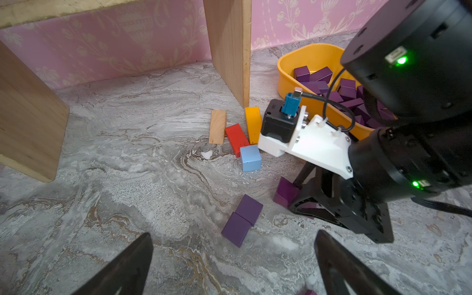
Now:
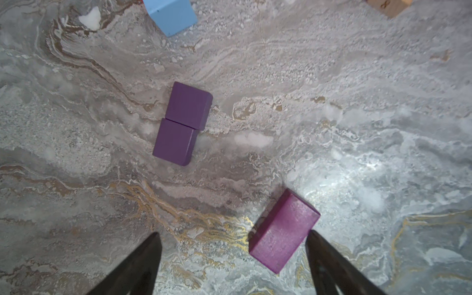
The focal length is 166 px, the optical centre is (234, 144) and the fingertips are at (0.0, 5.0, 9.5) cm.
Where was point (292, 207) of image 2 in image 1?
out of view
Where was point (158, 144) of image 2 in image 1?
[226, 227]
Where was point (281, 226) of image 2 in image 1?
out of view
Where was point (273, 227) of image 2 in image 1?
out of view
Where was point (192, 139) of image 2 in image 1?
[247, 230]
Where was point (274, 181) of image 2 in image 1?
[299, 280]
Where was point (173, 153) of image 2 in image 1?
[235, 236]
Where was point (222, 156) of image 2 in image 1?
[263, 249]
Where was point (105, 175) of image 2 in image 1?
[179, 240]
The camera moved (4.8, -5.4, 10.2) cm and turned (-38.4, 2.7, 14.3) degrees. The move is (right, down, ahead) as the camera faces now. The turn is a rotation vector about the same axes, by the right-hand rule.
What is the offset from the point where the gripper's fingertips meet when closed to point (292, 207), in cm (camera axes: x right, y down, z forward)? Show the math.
Match in image 1: out of view, so can't triangulate
Depth ≈ 13.1 cm
Right of the camera ≈ 4.6 cm
Down from the camera ≈ 4.7 cm
From the fingertips = (right, down, depth) - fingertips = (4.6, 4.7, 13.1) - (0.0, 5.0, 9.5) = (4.6, -0.3, 3.6) cm
Would the fingertips close on that exact spot? no
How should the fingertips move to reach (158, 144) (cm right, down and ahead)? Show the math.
Match in image 1: (226, 227)
Lens distortion: small
With the camera's turn undone = (226, 227) rotated by (38.4, -2.7, -14.3) degrees = (224, 111)
Shift in x = 224 - 158 = 66 px
Pixels from centre = 224 - 234 = -10 px
Depth = (focal length * move right - pixels from centre * move ahead) / shift = (166 * 4.8 - (-10) * 10.2) / 66 = (796.8 - (-102)) / 66 = 898.8 / 66 = 13.6 cm
Right of the camera = (x - centre x) * depth / focal length = (158 - 234) * 13.6 / 166 = -6.2 cm
Down from the camera = (y - centre y) * depth / focal length = (144 - 144) * 13.6 / 166 = 0.0 cm
From the fingertips = (right, down, depth) - fingertips = (-6.2, 0.0, 13.6) - (0.0, 5.0, 9.5) = (-6.2, -5.0, 4.1) cm
Would the fingertips close on that exact spot? no
